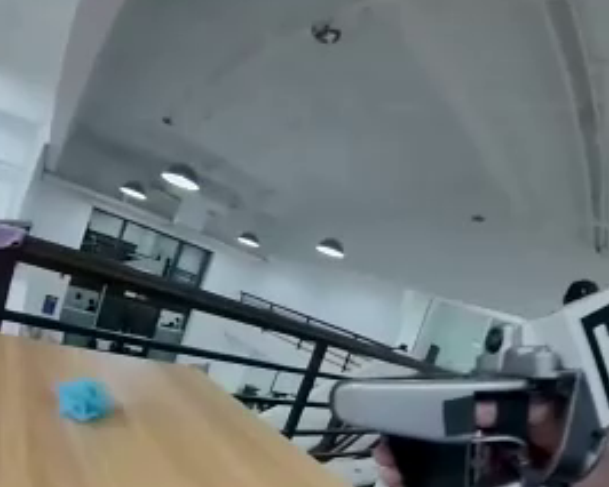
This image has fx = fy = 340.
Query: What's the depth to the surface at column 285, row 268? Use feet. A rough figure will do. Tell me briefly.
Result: Roughly 25 ft from the viewpoint.
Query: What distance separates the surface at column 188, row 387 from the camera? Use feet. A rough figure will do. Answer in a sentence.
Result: The depth is 3 ft.
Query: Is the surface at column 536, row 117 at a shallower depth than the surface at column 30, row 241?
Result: No.
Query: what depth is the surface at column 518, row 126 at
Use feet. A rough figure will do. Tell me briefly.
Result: 11 ft or so.
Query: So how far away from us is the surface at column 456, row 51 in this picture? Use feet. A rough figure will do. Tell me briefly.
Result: About 9 ft from the camera.
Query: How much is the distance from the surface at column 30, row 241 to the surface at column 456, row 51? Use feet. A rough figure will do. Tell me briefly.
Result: Best guess: 10 ft.
